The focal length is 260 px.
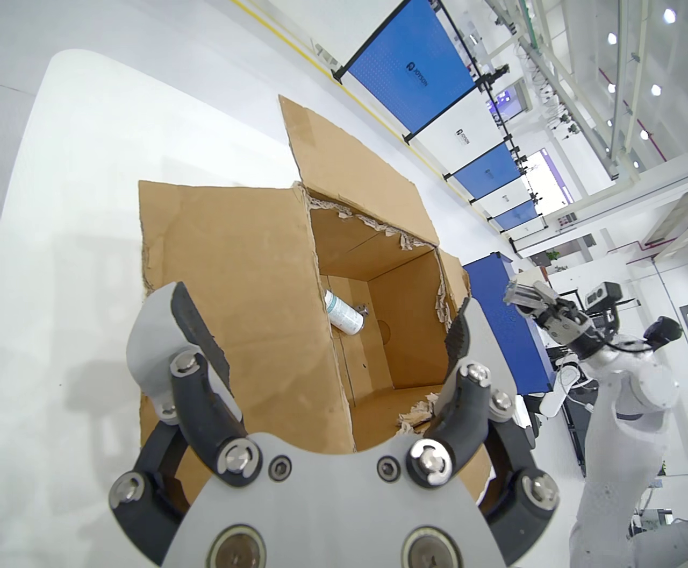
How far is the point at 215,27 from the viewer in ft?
5.234

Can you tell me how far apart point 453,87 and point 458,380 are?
401.1 centimetres

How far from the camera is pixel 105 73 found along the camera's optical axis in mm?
287

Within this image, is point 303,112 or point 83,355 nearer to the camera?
point 83,355

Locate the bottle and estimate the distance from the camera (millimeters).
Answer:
(345, 316), 394 millimeters

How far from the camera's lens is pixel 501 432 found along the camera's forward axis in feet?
0.245

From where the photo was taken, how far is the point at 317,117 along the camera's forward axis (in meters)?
0.278

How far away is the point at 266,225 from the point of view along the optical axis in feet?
0.626

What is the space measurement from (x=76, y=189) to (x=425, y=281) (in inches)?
18.50

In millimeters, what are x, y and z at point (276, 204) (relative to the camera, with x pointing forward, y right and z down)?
(202, -46, -69)

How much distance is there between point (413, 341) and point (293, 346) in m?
0.333

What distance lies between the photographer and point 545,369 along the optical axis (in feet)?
3.324

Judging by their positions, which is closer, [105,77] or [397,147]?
[105,77]

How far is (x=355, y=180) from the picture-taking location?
0.296 m

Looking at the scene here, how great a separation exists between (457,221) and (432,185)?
0.717 meters

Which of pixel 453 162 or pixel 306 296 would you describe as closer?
pixel 306 296

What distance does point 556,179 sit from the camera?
5.099m

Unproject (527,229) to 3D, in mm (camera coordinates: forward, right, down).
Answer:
(5601, 4327, -1387)
